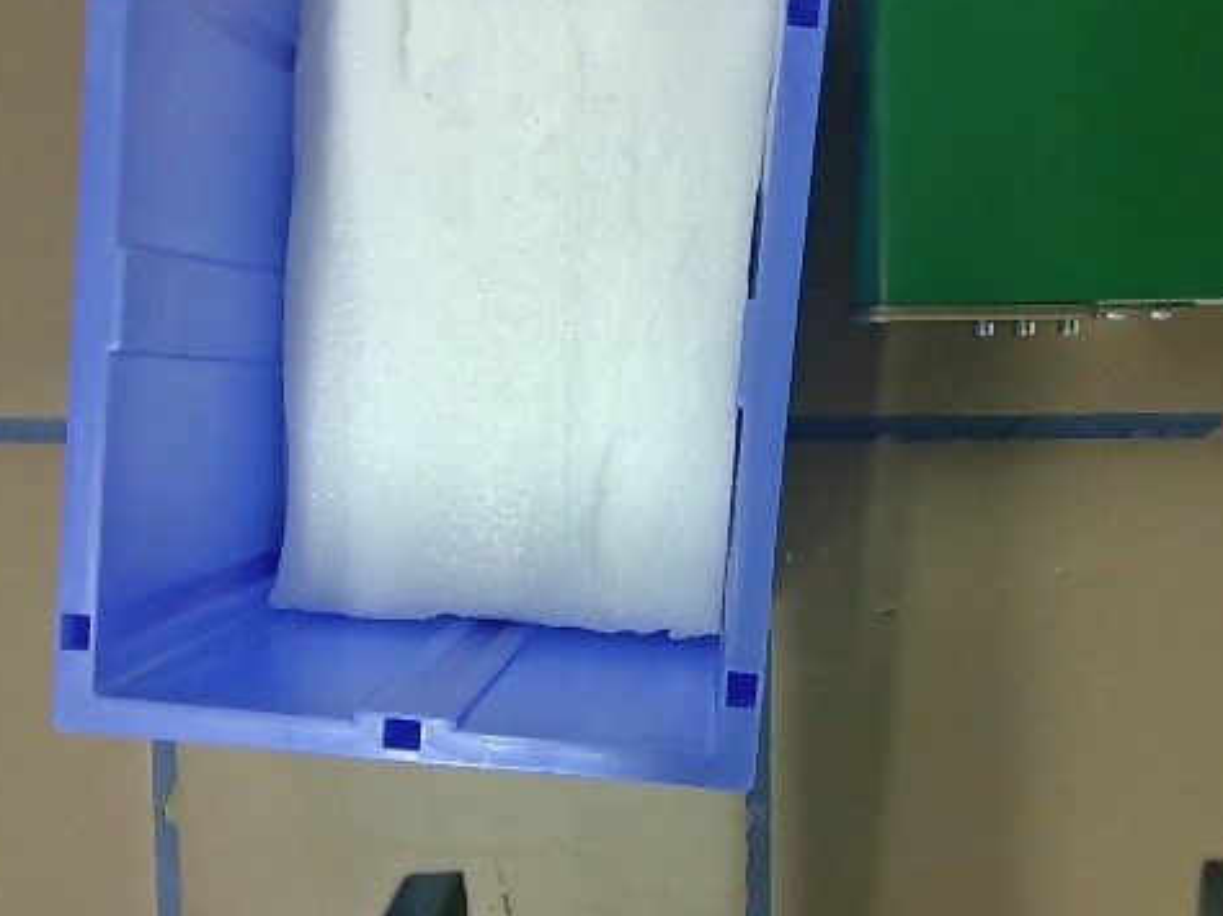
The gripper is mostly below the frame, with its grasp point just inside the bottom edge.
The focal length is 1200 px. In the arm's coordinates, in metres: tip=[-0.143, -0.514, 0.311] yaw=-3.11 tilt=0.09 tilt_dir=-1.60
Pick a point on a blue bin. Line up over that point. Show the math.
Blue bin: pixel (176, 651)
Where the gripper would land: (778, 655)
Gap right in the image ≈ -0.190 m
Gap up in the image ≈ -0.002 m
Image right, in the arm's axes = (cos(yaw), sin(yaw)) = (cos(-3.11), sin(-3.11)) = (-1.000, -0.032)
Image up, in the arm's axes = (-sin(yaw), cos(yaw)) = (0.032, -1.000)
Move = gap right × image right + gap up × image up = -0.190 × (-1.000, -0.032) + (-0.002) × (0.032, -1.000) = (0.190, 0.008) m
Goal = tip + move = (-0.143, -0.514) + (0.190, 0.008) = (0.047, -0.506) m
Length of the move = √(0.190² + 0.008²) = 0.190 m
Lined up before moving (within 0.02 m)? 0.190 ≥ 0.02, so no
